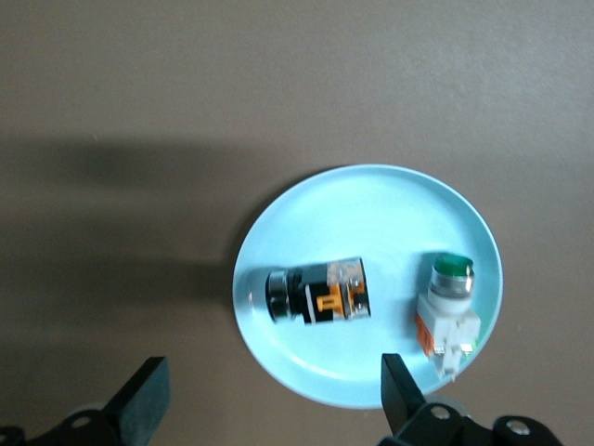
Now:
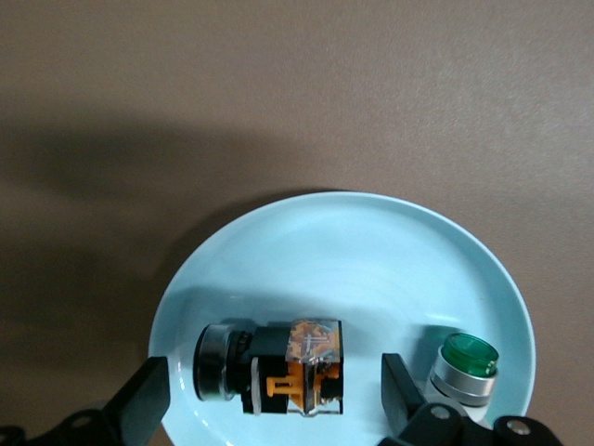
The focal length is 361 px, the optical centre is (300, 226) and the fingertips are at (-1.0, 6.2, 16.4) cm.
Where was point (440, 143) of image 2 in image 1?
[412, 121]
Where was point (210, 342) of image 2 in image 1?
[274, 283]
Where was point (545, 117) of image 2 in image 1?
[483, 90]
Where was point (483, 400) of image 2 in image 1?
[466, 294]
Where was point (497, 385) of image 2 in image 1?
[475, 282]
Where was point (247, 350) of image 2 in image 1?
[300, 282]
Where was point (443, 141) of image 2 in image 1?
[414, 120]
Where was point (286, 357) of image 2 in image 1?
[327, 283]
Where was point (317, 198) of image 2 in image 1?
[332, 173]
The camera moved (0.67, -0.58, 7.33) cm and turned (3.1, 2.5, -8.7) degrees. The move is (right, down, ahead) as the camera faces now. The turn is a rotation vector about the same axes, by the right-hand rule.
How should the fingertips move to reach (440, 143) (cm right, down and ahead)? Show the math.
Match in image 1: (412, 121)
Lens distortion: small
Corrected for the turn = (412, 121) rotated by (-3.1, -2.5, 8.7) degrees = (406, 159)
Shift in x = 406 - 440 = -34 px
Pixels from centre = 406 - 300 = 106 px
Depth = (focal length × move right - pixels from centre × move ahead) / shift = (361 × 0.67 - 106 × 7.33) / (-34) = (241.87 - 776.98) / (-34) = -535.11 / (-34) = 15.7 cm
Right of the camera = (x - centre x) × depth / focal length = (440 - 300) × 15.7 / 361 = 6.1 cm
Down from the camera = (y - centre y) × depth / focal length = (143 - 226) × 15.7 / 361 = -3.6 cm
From the fingertips = (right, down, depth) - fingertips = (6.1, -3.6, 15.7) - (-1.0, 6.2, 16.4) = (7.1, -9.8, -0.7) cm
Would closing now pinch that exact spot? no
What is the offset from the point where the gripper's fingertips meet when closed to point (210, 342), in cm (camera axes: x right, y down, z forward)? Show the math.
Match in image 1: (274, 283)
Lens distortion: small
Corrected for the turn = (274, 283) rotated by (-3.1, -2.5, 8.7) degrees = (248, 298)
Shift in y = 298 - 342 = -44 px
Pixels from centre = 298 - 226 = 72 px
Depth = (focal length × move down - pixels from centre × move ahead) / shift = (361 × (-0.58) - 72 × 7.33) / (-44) = (-209.38 - 527.76) / (-44) = -737.14 / (-44) = 16.8 cm
Right of the camera = (x - centre x) × depth / focal length = (210 - 300) × 16.8 / 361 = -4.2 cm
Down from the camera = (y - centre y) × depth / focal length = (342 - 226) × 16.8 / 361 = 5.4 cm
From the fingertips = (right, down, depth) - fingertips = (-4.2, 5.4, 16.8) - (-1.0, 6.2, 16.4) = (-3.2, -0.8, 0.4) cm
Would closing now pinch that exact spot? maybe
